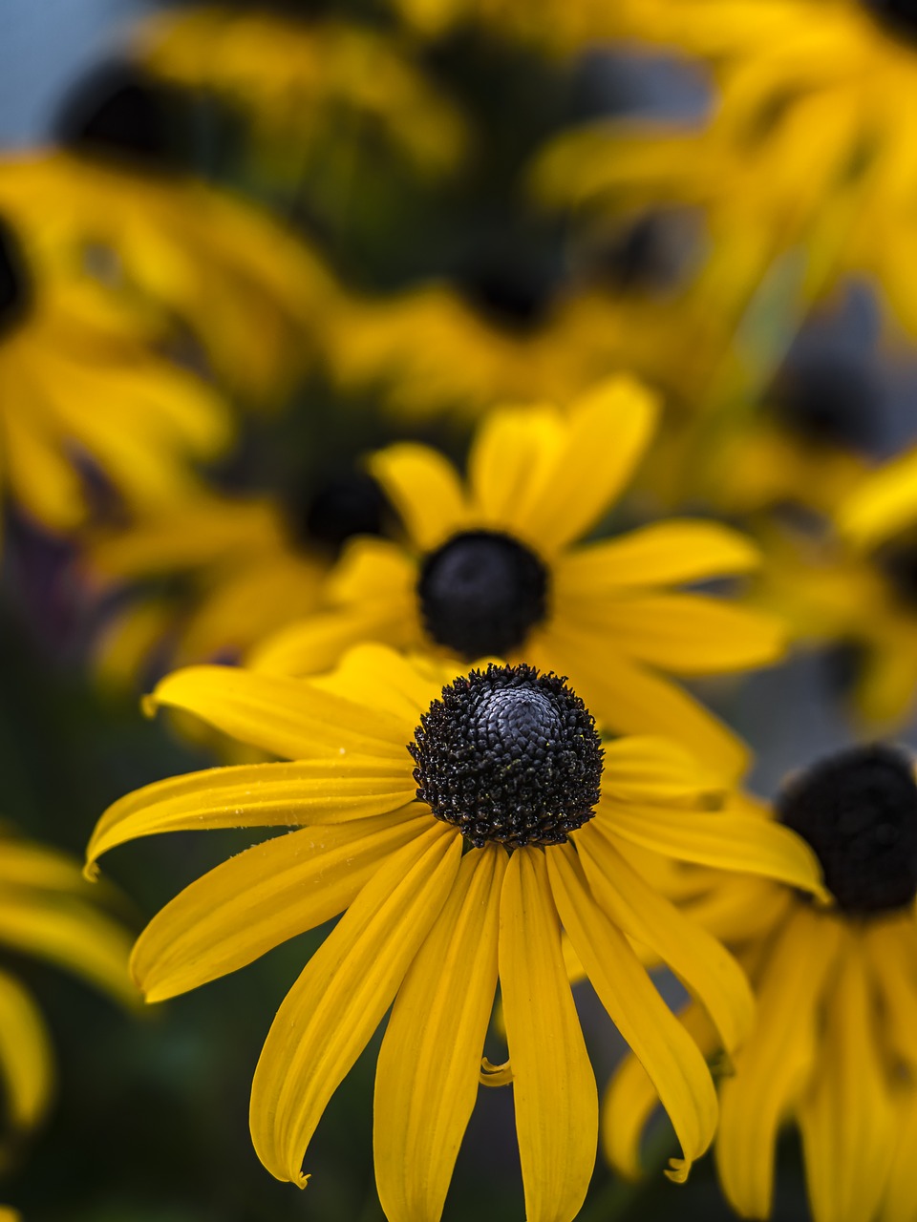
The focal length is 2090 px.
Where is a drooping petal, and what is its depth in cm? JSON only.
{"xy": [345, 996], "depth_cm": 17.3}
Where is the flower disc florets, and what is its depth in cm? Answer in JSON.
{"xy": [507, 756], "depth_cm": 17.9}
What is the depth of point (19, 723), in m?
0.313
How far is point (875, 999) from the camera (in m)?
0.207
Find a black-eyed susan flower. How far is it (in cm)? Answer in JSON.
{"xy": [540, 572], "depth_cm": 22.8}
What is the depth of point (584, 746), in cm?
18.1
